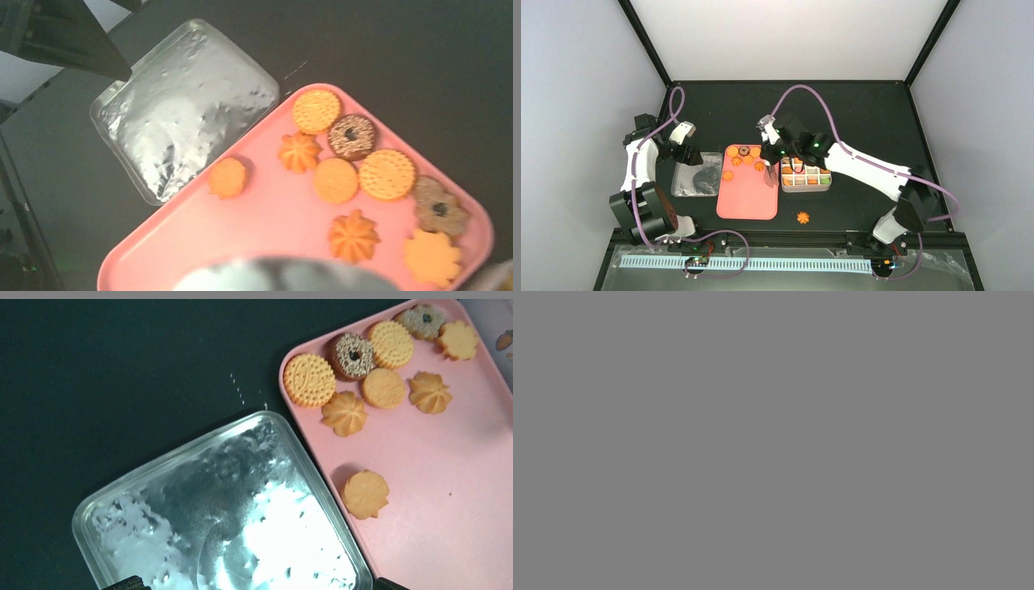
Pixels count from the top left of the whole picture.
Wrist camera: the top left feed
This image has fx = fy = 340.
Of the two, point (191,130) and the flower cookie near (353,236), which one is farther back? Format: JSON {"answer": "point (191,130)"}
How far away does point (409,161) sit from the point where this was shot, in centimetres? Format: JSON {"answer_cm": 28.7}
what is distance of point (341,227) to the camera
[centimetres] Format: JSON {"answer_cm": 28.2}
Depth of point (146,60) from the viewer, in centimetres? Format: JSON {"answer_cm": 44.4}
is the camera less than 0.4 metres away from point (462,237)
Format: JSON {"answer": true}
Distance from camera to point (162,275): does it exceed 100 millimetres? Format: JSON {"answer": true}
